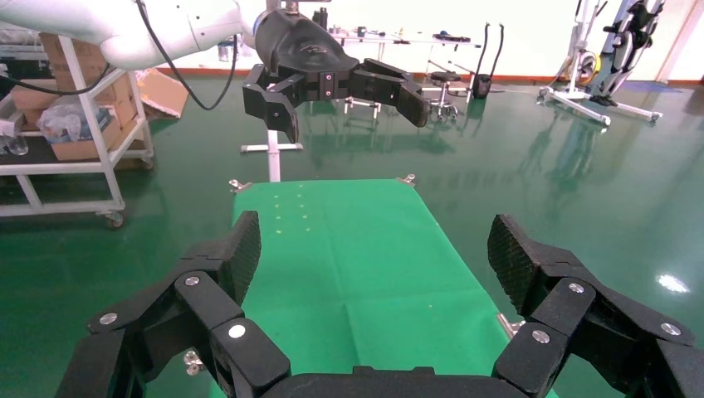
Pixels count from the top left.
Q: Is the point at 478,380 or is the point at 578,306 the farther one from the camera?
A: The point at 578,306 sits farther back.
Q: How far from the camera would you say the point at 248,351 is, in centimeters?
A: Maybe 7.8 cm.
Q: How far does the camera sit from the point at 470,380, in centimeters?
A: Estimated at 7.0 cm.
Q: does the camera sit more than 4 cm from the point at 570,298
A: Yes
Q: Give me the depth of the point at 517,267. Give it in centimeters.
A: Somewhere near 12.5 cm.
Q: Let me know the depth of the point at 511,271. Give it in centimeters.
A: Estimated at 13.0 cm.
